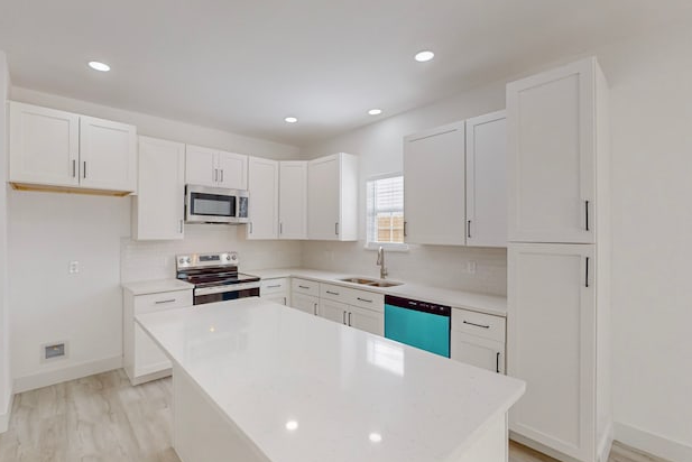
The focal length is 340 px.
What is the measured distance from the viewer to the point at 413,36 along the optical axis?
229 centimetres

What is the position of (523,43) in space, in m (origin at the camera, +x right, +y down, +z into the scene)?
(1.24, -1.32, 2.40)

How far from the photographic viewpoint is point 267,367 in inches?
53.2

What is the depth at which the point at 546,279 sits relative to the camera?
7.23ft

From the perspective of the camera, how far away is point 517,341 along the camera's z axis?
2.33 metres

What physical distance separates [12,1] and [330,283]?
316 centimetres

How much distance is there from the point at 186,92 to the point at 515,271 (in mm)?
3208

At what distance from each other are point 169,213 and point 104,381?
1756 millimetres

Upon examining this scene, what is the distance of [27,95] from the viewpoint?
3.12 metres

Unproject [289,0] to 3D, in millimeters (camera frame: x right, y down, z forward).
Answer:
(-320, -1312, 1942)

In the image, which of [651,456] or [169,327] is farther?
[651,456]

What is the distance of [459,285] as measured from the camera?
10.7 feet

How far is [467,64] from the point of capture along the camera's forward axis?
2688 mm

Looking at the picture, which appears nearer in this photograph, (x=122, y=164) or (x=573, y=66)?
(x=573, y=66)

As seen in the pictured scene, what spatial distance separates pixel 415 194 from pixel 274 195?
209 centimetres

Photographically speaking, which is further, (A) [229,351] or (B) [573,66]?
(B) [573,66]

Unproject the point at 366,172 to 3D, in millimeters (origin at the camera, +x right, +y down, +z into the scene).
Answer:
(249, -736, 4270)

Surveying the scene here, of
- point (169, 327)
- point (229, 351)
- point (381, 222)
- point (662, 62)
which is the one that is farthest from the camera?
point (381, 222)

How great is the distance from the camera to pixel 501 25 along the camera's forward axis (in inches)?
86.0

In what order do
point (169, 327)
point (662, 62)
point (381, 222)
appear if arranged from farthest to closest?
point (381, 222) > point (662, 62) > point (169, 327)

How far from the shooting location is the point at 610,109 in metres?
2.42

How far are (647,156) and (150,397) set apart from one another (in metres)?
4.30

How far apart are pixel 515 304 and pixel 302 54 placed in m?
2.34
